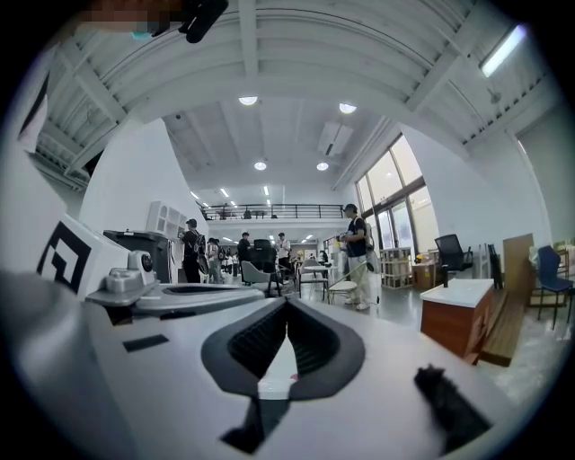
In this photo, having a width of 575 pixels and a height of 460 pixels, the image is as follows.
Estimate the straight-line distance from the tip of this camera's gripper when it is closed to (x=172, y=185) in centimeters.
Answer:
390.8

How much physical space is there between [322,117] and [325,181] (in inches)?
138.95

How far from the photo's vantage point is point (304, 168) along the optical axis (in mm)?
6839

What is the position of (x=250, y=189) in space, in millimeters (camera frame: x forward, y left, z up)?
(7273, 2256, 2421)

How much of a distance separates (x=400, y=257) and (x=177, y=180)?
5569mm

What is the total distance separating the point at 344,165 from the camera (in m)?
5.888

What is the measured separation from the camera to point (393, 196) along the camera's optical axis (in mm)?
3821

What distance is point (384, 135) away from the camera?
3.422 meters

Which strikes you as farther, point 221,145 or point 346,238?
point 221,145

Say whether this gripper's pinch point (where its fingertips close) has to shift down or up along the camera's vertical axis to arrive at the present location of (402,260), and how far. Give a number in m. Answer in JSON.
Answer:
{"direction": "down", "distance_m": 0.582}

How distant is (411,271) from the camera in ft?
7.739

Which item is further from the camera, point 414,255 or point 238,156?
point 238,156

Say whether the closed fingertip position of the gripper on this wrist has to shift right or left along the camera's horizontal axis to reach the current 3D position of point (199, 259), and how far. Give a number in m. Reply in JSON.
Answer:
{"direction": "left", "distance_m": 1.850}

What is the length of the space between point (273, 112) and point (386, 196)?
513.1cm

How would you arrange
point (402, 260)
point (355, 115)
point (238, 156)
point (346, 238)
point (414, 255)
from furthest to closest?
point (238, 156), point (355, 115), point (414, 255), point (402, 260), point (346, 238)

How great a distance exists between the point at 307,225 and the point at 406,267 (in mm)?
4495

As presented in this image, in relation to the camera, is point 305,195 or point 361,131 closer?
point 361,131

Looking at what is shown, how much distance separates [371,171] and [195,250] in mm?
6662

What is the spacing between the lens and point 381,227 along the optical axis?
15.092ft

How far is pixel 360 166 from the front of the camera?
5169 mm

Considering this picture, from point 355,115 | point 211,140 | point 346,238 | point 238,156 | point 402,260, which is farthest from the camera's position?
point 238,156

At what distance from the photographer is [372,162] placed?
4.749 metres

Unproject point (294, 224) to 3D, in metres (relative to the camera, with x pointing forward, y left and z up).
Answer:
(6.392, -0.192, 0.370)

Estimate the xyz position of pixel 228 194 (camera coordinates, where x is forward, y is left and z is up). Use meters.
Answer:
(7.500, 3.666, 2.234)

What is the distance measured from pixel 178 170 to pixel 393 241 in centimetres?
677.1

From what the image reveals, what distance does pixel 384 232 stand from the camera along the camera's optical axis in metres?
4.400

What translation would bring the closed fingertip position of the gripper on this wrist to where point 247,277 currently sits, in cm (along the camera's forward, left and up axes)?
(155.3, 54.5, -53.3)
